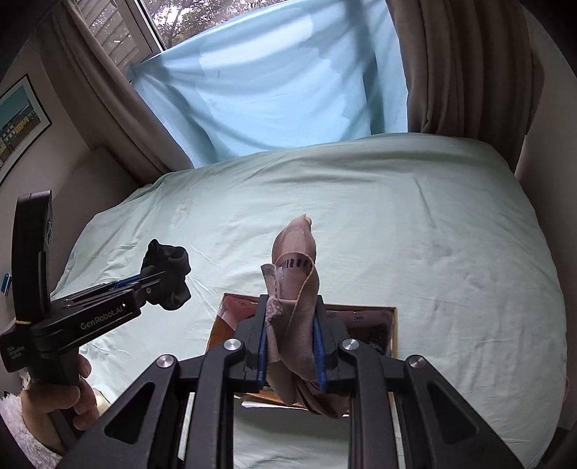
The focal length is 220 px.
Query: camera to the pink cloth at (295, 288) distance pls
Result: 10.7 cm
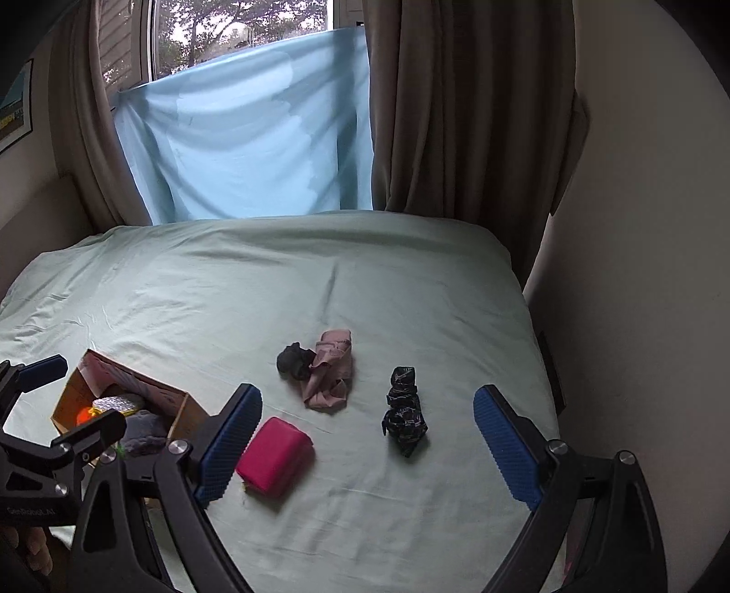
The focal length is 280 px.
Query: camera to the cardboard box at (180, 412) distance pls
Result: 25.6 cm
